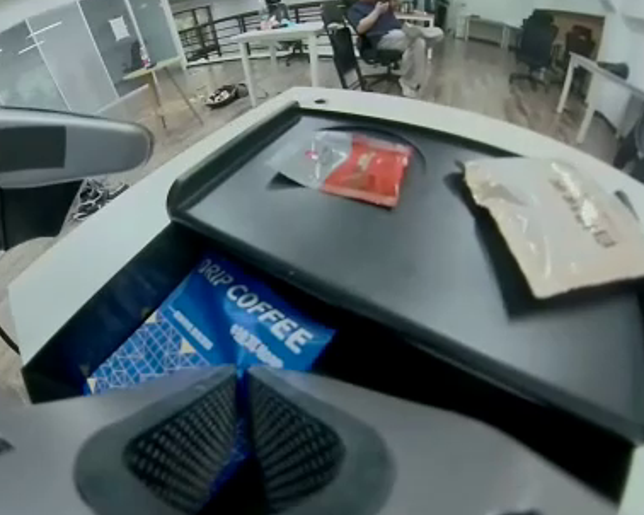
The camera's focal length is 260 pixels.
**Estimate depth: the surface at x=12, y=268. Spell it out.**
One thousand nineteen millimetres

**Using depth, how far is the surface at x=392, y=125 from the surface at x=12, y=268? Spell it out.**
Two thousand four hundred thirty-two millimetres

**Please identify which of the surface at x=125, y=302 and the surface at x=126, y=87 is nearest the camera.**
The surface at x=125, y=302

**Could you tell me how far apart the surface at x=276, y=150 and the surface at x=126, y=87 really are? Spell it out.**
Five thousand seven hundred sixty-six millimetres

**which is deeper the surface at x=172, y=121 or the surface at x=276, y=150**
The surface at x=172, y=121

